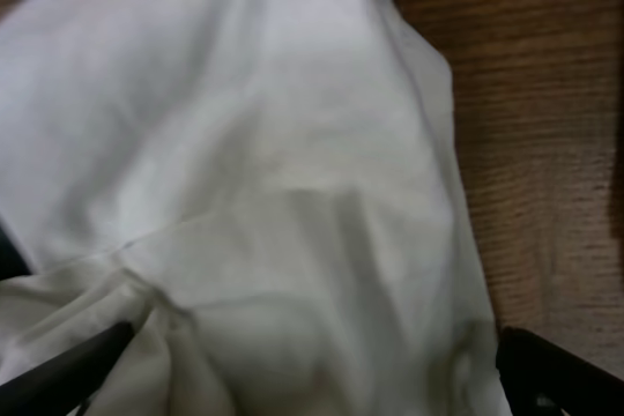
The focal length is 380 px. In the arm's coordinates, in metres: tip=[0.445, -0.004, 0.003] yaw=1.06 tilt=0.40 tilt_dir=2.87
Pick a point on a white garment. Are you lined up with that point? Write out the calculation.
White garment: at (207, 154)
Spot straight below the gripper: (325, 342)
Error right in the image: about -0.029 m
Error up in the image: about 0.048 m
Image right, in the arm's axes = (cos(yaw), sin(yaw)) = (cos(1.06), sin(1.06)) = (0.489, 0.872)
Image up, in the arm's axes = (-sin(yaw), cos(yaw)) = (-0.872, 0.489)
Move = error right * image right + error up * image up = -0.029 * (0.489, 0.872) + 0.048 * (-0.872, 0.489) = (-0.056, -0.002) m
New position = tip + move = (0.445, -0.004) + (-0.056, -0.002) = (0.389, -0.006) m
Length of the move = sqrt((-0.056)^2 + (-0.002)^2) = 0.056 m
Lined up (within 0.02 m)? 0.056 >= 0.02, so no
